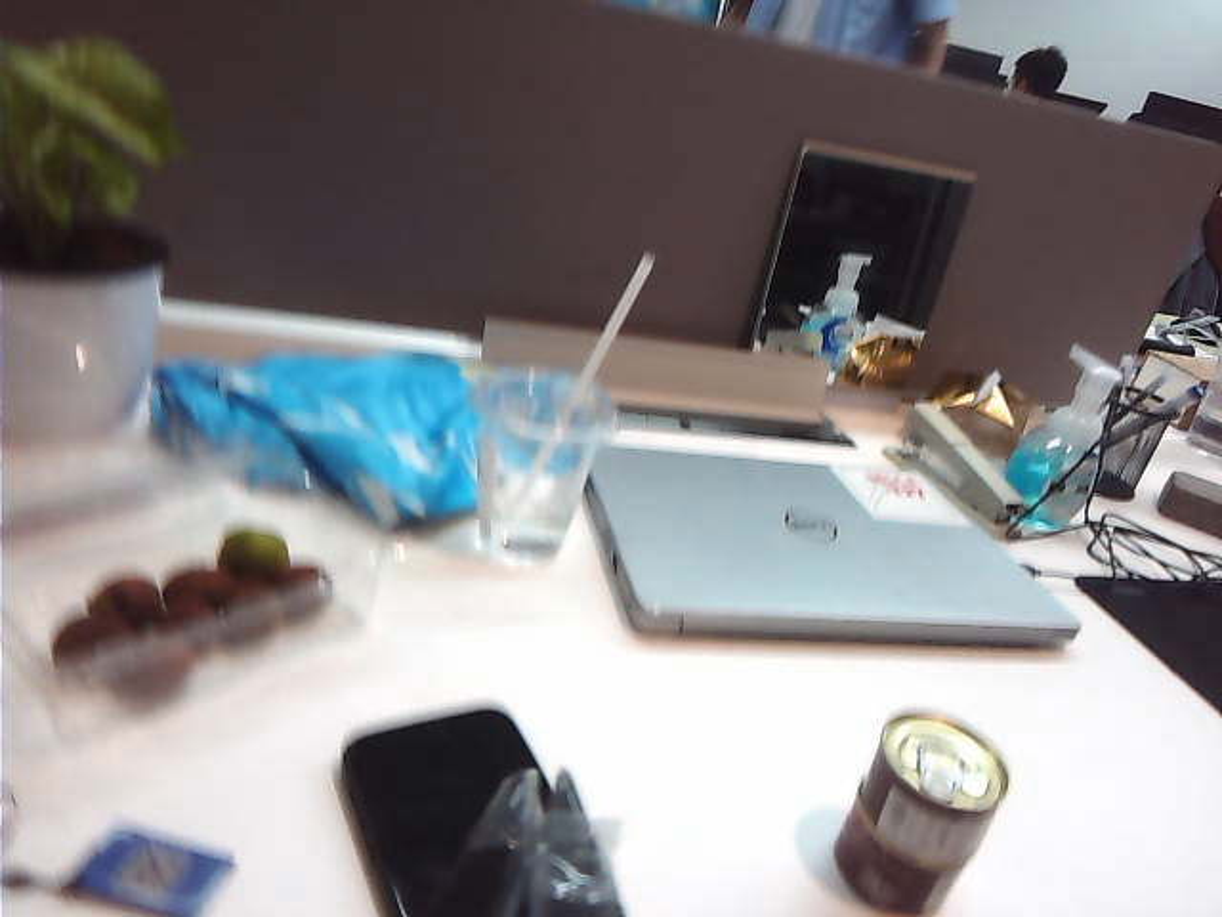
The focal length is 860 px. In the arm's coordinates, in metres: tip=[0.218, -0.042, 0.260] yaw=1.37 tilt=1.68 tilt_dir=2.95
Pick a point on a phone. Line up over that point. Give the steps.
Phone: at (430, 795)
Where the gripper would land: below the picture
Error right in the picture ≈ -0.037 m
Error up in the picture ≈ 0.218 m
Picture right, in the arm's axes = (cos(yaw), sin(yaw)) = (cos(1.37), sin(1.37)) = (0.199, 0.980)
Picture up, in the arm's axes = (-sin(yaw), cos(yaw)) = (-0.980, 0.199)
Move = error right × picture right + error up × picture up = -0.037 × (0.199, 0.980) + 0.218 × (-0.980, 0.199) = (-0.221, 0.007) m
Target = tip + move = (0.218, -0.042) + (-0.221, 0.007) = (-0.003, -0.035) m
Length of the move = √((-0.221)² + 0.007²) = 0.221 m
Lined up before the move (within 0.02 m)? 0.221 ≥ 0.02, so no
